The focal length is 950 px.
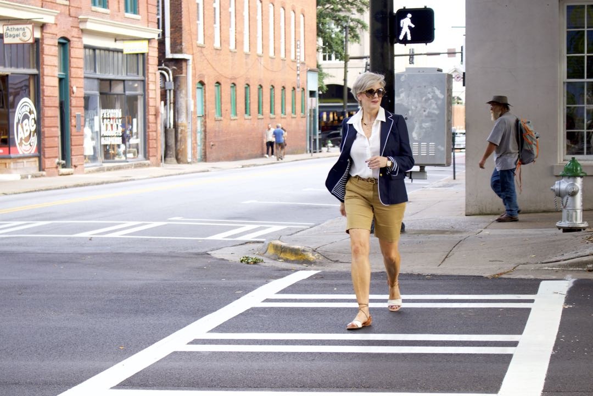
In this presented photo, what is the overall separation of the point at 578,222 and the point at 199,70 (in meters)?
33.6

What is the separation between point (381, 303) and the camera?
8109 millimetres

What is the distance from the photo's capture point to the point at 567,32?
13.8 m

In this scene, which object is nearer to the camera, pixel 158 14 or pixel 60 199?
pixel 60 199

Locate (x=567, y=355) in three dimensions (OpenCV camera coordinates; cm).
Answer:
(173, 100, 607)

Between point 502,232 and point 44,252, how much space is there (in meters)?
5.85

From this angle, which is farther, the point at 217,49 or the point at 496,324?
the point at 217,49

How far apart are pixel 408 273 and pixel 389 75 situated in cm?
308

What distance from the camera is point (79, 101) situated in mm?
32438

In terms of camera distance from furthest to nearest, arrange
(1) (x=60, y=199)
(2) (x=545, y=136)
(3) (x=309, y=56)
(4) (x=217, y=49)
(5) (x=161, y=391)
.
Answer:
(3) (x=309, y=56)
(4) (x=217, y=49)
(1) (x=60, y=199)
(2) (x=545, y=136)
(5) (x=161, y=391)

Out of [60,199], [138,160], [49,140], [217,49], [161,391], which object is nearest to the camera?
[161,391]

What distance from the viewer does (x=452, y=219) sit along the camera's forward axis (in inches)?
551

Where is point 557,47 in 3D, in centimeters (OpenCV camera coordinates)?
(376, -218, 1372)

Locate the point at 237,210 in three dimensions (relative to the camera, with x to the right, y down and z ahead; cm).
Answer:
(-115, 25, 1847)

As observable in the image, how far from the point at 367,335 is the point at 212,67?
39304mm

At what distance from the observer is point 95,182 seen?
2902cm

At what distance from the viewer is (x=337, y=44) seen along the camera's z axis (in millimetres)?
74438

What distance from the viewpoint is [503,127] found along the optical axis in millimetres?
12766

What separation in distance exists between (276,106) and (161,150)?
15.6 m

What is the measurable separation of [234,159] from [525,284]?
39.8 m

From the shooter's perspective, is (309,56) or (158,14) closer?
(158,14)

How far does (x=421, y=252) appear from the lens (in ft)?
35.4

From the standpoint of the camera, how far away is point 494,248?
1064 centimetres
